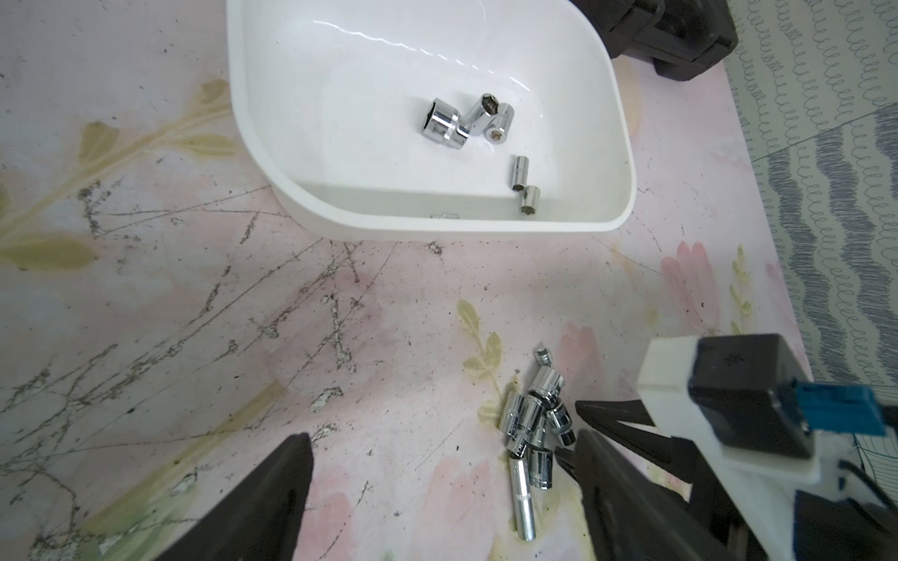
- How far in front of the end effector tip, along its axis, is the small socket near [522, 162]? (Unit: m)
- approximately 0.204 m
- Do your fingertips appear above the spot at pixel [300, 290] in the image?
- no
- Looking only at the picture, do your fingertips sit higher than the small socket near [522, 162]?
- no
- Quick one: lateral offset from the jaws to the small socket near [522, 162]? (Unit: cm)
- right 6.4 cm
